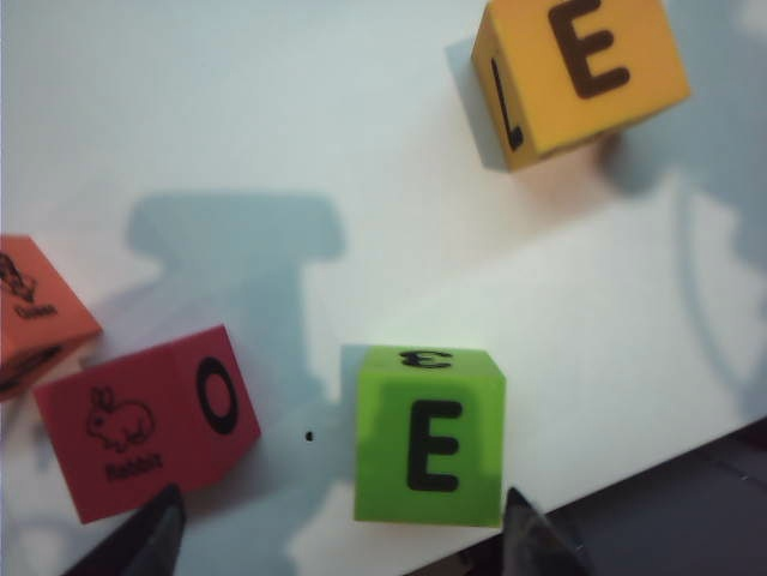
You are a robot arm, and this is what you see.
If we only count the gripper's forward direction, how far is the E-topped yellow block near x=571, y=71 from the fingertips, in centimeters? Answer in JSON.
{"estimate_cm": 11.8}
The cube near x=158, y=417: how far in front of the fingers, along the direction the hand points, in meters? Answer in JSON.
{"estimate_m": 0.074}
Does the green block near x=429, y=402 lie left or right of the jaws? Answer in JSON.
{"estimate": "right"}
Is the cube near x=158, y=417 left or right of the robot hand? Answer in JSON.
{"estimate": "left"}
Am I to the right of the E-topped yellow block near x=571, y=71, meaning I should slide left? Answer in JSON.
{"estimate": false}
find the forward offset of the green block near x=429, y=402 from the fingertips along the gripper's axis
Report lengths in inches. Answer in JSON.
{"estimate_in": 2.9}
